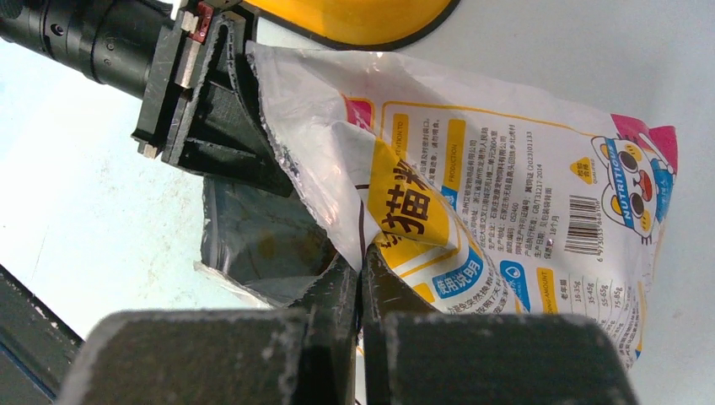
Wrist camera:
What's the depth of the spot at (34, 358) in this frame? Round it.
roughly 0.41 m

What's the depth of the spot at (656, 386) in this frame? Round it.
roughly 0.32 m

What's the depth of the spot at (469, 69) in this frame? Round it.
roughly 0.37 m

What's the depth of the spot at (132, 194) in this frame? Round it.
roughly 0.41 m

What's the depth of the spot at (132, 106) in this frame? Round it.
roughly 0.42 m

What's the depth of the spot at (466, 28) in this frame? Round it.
roughly 0.37 m

